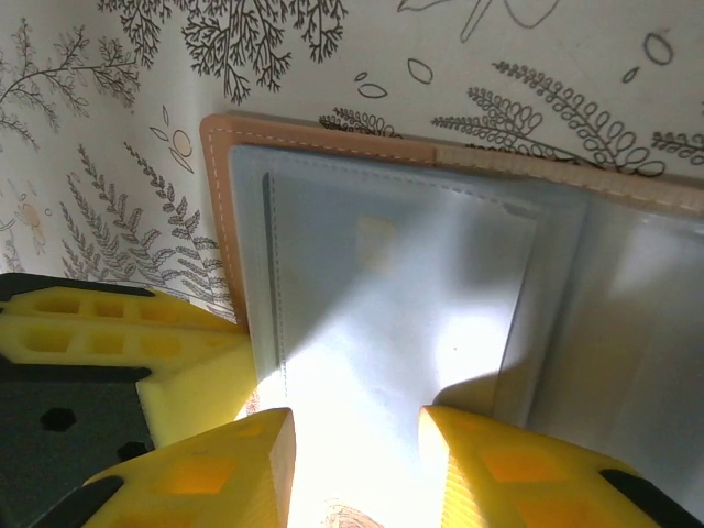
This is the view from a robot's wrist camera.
the spot at <586, 380> range from camera: 3.1 inches
sensor-to-spot at <94, 276> distance: 7.2 inches
the spot at <551, 171> distance from viewpoint: 2.7 inches
viewer distance to the spot at <600, 327>: 2.9 inches
camera-to-spot at <340, 399> distance: 4.3 inches
